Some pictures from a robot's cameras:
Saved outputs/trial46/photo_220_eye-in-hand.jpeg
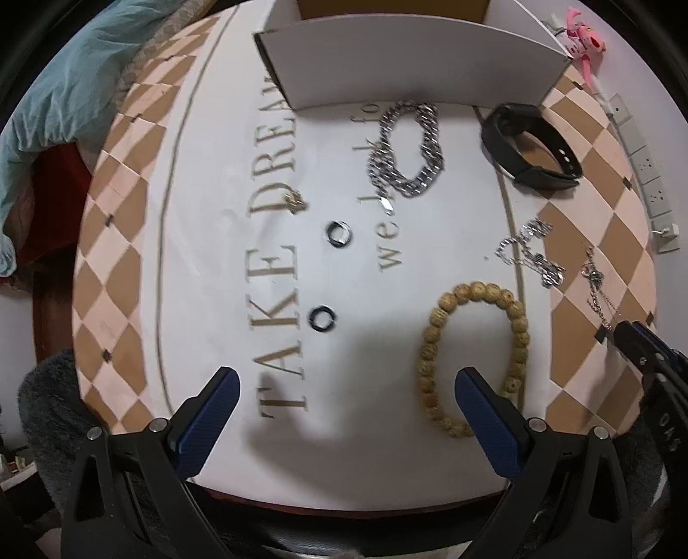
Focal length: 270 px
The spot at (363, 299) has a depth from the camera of one hundred thirty-two millimetres.
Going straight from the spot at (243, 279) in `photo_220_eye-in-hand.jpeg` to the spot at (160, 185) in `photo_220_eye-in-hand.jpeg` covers one hundred eleven millimetres.
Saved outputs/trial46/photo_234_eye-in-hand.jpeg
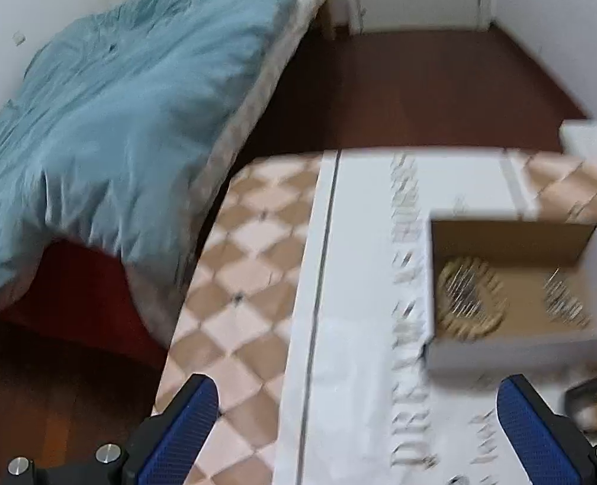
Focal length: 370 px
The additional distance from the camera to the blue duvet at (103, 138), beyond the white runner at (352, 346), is one hundred four millimetres.
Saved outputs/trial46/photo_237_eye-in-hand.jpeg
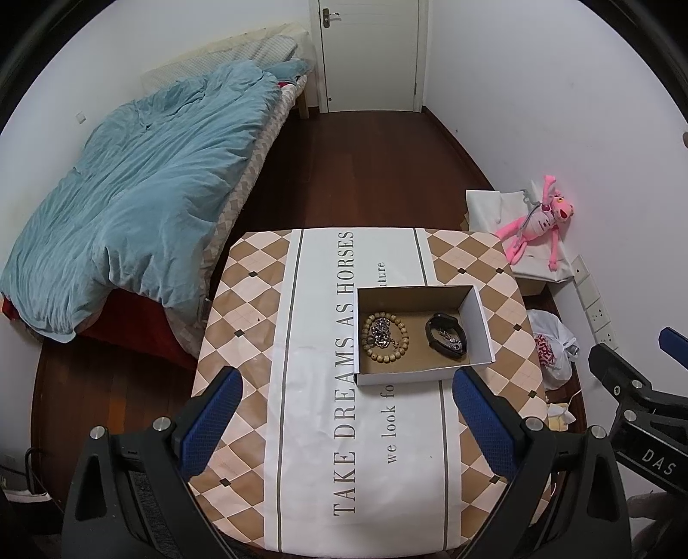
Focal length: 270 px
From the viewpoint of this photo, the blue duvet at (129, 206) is three hundred sixty-four millimetres away.
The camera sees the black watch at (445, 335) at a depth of three hundred eighty-three millimetres.
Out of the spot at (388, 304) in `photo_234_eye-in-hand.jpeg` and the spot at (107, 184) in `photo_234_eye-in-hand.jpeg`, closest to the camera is the spot at (388, 304) in `photo_234_eye-in-hand.jpeg`.
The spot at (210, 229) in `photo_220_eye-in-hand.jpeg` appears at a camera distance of one hundred forty-three millimetres.
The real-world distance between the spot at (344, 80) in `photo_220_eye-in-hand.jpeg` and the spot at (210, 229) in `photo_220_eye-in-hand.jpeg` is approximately one hundred twenty-one millimetres.
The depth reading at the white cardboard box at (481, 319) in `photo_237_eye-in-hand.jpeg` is three hundred twenty-four millimetres.
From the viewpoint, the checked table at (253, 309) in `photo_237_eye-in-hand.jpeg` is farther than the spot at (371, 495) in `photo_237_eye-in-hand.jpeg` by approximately one hundred fifty-seven millimetres.
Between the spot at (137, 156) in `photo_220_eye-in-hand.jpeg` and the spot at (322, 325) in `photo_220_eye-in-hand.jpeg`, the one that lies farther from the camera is the spot at (137, 156) in `photo_220_eye-in-hand.jpeg`.
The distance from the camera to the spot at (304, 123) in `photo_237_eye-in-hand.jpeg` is one thousand eight hundred seventy-four millimetres.
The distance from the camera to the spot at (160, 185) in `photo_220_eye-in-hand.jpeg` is one hundred fifty-one millimetres.
